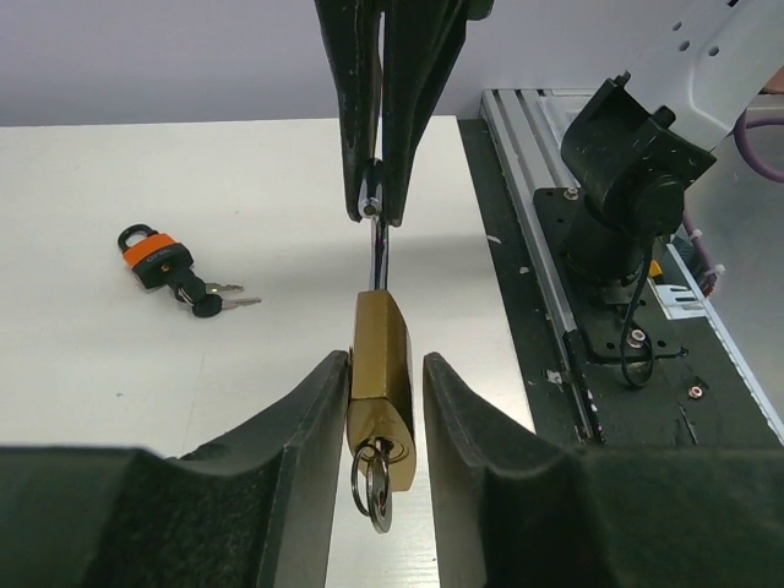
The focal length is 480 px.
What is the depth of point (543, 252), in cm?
43.4
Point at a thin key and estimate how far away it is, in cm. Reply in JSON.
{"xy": [213, 288], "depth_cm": 39.9}
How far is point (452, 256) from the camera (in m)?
0.433
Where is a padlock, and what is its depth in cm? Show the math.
Position in the image: (153, 257)
Edge pixels: (131, 267), (171, 238)
Size in pixels = sqrt((171 - 131)**2 + (267 - 238)**2) = 49 px
True size ~ 4.0 cm
Distance from the camera = focal length * true size / size in pixels = 480 * 4.0 / 49 = 39.2 cm
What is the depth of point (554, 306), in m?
0.404
